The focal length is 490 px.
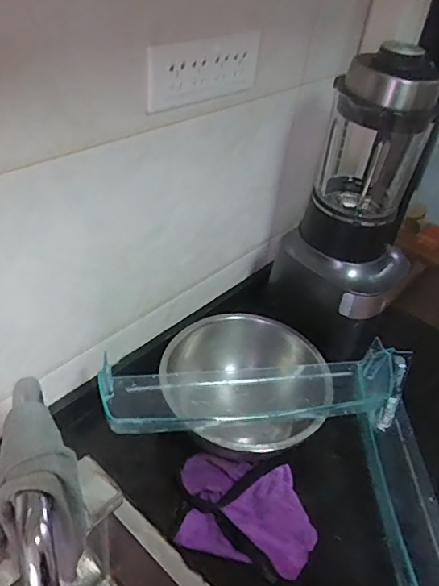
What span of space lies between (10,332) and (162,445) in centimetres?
30.1

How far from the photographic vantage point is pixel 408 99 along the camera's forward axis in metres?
0.650

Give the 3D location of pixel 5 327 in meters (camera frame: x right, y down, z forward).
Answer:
(-0.247, 0.040, 0.578)

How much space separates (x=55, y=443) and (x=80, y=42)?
0.375 metres

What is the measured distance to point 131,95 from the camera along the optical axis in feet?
1.789

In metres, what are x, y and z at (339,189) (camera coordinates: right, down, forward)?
(0.204, -0.177, 0.831)

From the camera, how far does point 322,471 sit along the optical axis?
0.789 meters

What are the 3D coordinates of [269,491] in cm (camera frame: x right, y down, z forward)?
(6.6, 26.1, 65.5)

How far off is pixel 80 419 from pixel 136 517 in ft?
0.597

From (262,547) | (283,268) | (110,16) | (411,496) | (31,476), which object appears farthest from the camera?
(283,268)

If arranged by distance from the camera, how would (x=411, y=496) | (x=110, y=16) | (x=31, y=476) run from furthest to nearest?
(x=411, y=496)
(x=110, y=16)
(x=31, y=476)

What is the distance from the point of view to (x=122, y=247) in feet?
2.226

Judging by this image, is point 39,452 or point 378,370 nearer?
point 39,452

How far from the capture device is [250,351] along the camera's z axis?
79.0 cm

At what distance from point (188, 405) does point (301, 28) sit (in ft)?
1.804

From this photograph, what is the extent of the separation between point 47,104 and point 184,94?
17.5 centimetres

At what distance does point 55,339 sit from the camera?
65.1 centimetres

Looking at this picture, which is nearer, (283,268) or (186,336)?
(186,336)

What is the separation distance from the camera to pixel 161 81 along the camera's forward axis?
56.1 centimetres

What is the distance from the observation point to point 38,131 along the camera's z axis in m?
0.491

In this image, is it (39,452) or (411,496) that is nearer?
(39,452)

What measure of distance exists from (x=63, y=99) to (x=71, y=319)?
280mm

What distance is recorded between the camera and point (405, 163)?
28.28 inches
